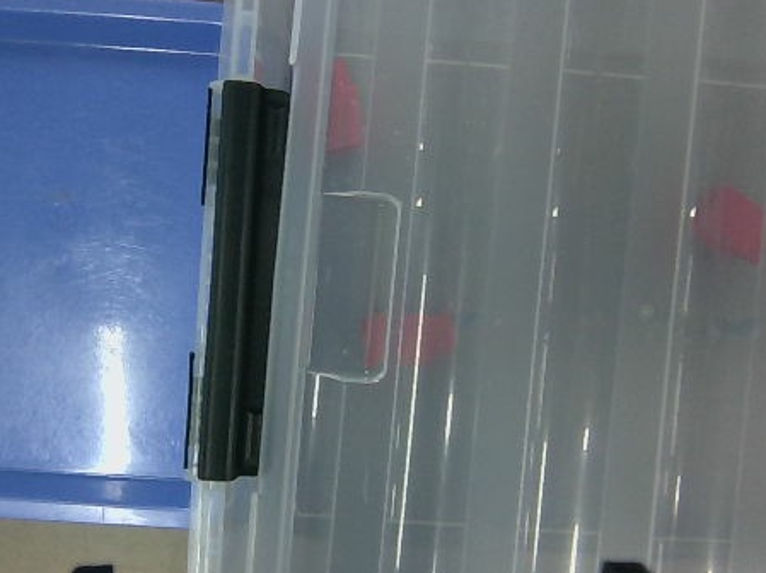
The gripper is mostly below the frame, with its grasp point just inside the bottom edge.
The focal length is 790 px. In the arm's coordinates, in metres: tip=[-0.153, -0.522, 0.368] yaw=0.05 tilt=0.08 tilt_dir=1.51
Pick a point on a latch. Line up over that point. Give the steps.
Latch: pixel (237, 285)
Spot straight below the gripper: (315, 362)
Offset right in the picture: about -0.039 m
Offset up in the picture: about 0.055 m
Picture right, in the arm's axes = (cos(yaw), sin(yaw)) = (cos(0.05), sin(0.05)) = (0.999, 0.050)
Picture up, in the arm's axes = (-sin(yaw), cos(yaw)) = (-0.050, 0.999)
Move = offset right * picture right + offset up * picture up = -0.039 * (0.999, 0.050) + 0.055 * (-0.050, 0.999) = (-0.042, 0.053) m
Target = tip + move = (-0.153, -0.522) + (-0.042, 0.053) = (-0.195, -0.469) m
Length of the move = sqrt((-0.042)^2 + 0.053^2) = 0.068 m
Lined up to begin with (within 0.02 m)? 0.068 >= 0.02, so no
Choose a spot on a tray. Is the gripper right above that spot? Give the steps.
Tray: pixel (23, 302)
Spot straight below the gripper: (315, 362)
Offset right in the picture: about -0.192 m
Offset up in the picture: about 0.042 m
Picture right, in the arm's axes = (cos(yaw), sin(yaw)) = (cos(0.05), sin(0.05)) = (0.999, 0.050)
Picture up, in the arm's axes = (-sin(yaw), cos(yaw)) = (-0.050, 0.999)
Move = offset right * picture right + offset up * picture up = -0.192 * (0.999, 0.050) + 0.042 * (-0.050, 0.999) = (-0.194, 0.032) m
Target = tip + move = (-0.153, -0.522) + (-0.194, 0.032) = (-0.347, -0.490) m
Length of the move = sqrt((-0.194)^2 + 0.032^2) = 0.197 m
Lined up (within 0.02 m)? 0.197 >= 0.02, so no
